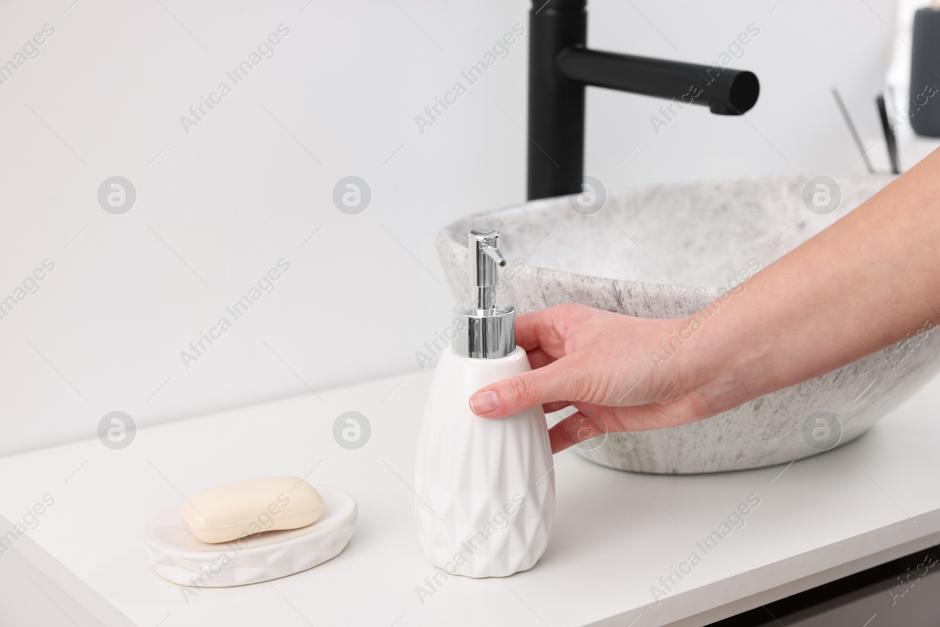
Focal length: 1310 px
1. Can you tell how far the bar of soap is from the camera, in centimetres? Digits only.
70.4
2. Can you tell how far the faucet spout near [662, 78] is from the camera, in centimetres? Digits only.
86.4
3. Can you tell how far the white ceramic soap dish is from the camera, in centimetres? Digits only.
70.0
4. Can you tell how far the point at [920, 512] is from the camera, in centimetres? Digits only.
76.3
